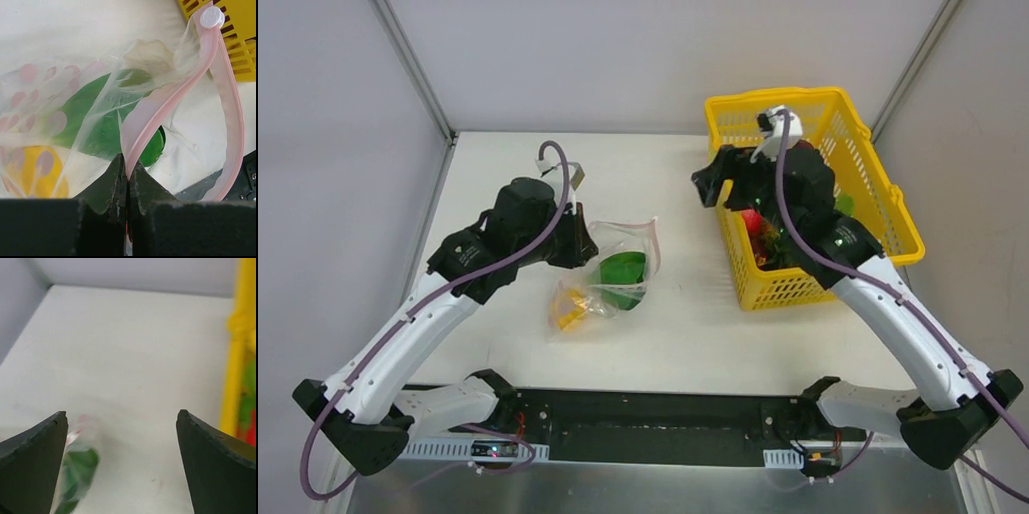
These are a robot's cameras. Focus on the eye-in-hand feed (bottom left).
Depth to the bag seen at (78, 471), please. [centimetres] Tell me briefly. That's 35.2 cm.
I'd like to know which is nearer the camera: pixel (77, 365) or pixel (203, 459). Tell me briefly. Pixel (203, 459), by the look of it.
Which of pixel (107, 487) and pixel (129, 301) is at the front, depth-wise? Tell me briefly. Going with pixel (107, 487).
What distance is pixel (117, 297) from the camera at? [centimetres] Tell me briefly. 71.7 cm or so.
Which is the more faraway one, pixel (113, 297) or pixel (115, 480)? Tell me briefly. My answer is pixel (113, 297).
From the bag seen at (78, 471), how far is pixel (203, 459)? [centimetres] Tell me briefly. Looks like 29.1 cm.
Quick check: how far is pixel (77, 365) from pixel (115, 480)? [centimetres] Tell me briefly. It's about 32.5 cm.
